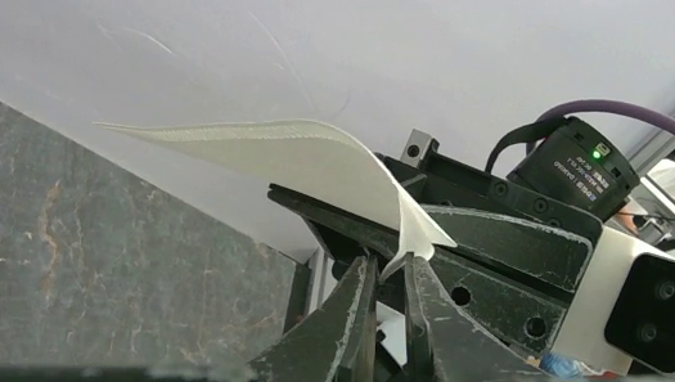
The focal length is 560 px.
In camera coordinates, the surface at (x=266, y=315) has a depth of 76.5 centimeters.
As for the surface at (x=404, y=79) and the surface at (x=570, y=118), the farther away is the surface at (x=404, y=79).
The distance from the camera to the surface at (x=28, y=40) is 78.4 centimeters.
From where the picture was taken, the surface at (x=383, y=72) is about 77.2 centimeters away.
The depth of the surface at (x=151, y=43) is 77.5 centimeters.
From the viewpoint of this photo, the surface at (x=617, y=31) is 71.8 centimeters away.
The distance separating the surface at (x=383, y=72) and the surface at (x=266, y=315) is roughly 37.0 centimeters.
